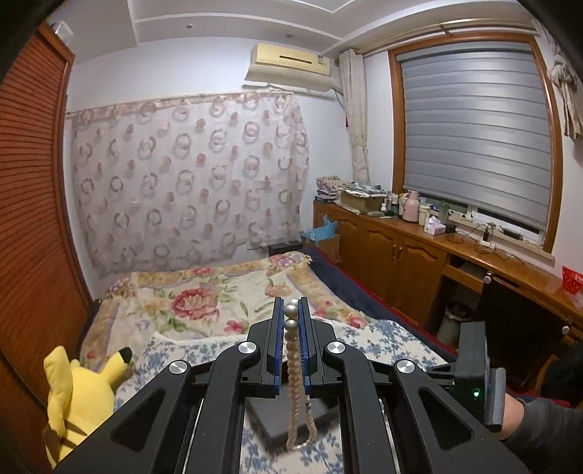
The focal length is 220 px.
(1) depth of the point at (160, 140)
Solution: 1.51 metres, roughly.
(2) depth of the point at (182, 224)
Solution: 1.84 metres, roughly.
(3) depth of the point at (348, 94)
Solution: 1.84 metres, roughly.
(4) depth of the point at (172, 225)
Solution: 1.80 metres, roughly.
(5) depth of the point at (350, 237)
Solution: 1.93 metres, roughly.
(6) depth of the point at (270, 260)
Solution: 1.50 metres, roughly.
(7) distance from the point at (160, 140) to the point at (182, 224)?
Solution: Somewhere around 0.79 metres.
(8) So how far away from us is the point at (223, 258) in this picture?
Solution: It's roughly 2.13 metres from the lens.
